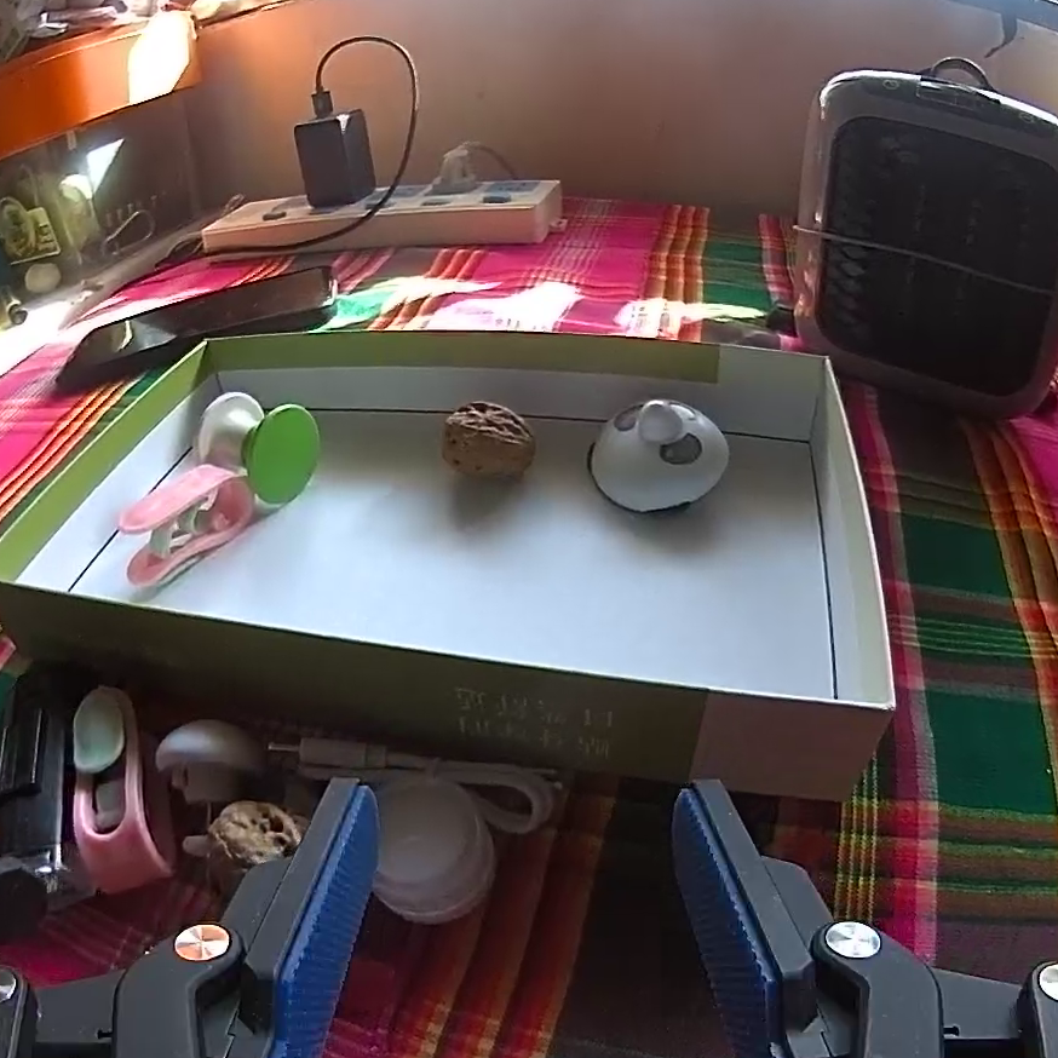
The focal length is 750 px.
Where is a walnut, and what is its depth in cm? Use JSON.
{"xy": [487, 440], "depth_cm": 22.4}
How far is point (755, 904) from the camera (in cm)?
8.3
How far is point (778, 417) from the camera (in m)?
0.239
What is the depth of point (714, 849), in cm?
9.6
